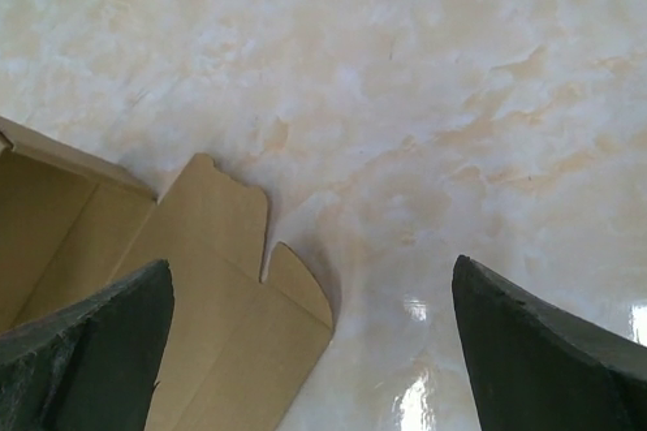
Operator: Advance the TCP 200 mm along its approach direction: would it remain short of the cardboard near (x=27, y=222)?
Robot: no
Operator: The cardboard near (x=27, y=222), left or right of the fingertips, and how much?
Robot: I'd say 174 mm to the left.
